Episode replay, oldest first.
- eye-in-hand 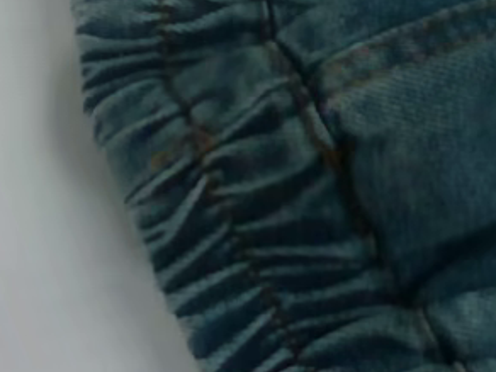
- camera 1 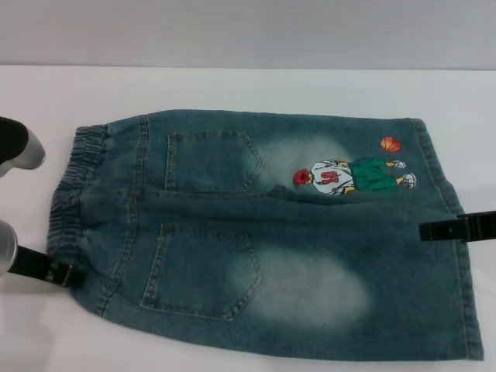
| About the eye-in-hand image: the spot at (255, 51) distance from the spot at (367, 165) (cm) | 3.3 |
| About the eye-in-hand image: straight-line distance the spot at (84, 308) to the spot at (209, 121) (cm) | 4.7 |
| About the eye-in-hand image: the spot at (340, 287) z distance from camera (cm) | 20.3 |
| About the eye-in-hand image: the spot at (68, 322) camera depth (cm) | 21.3 |
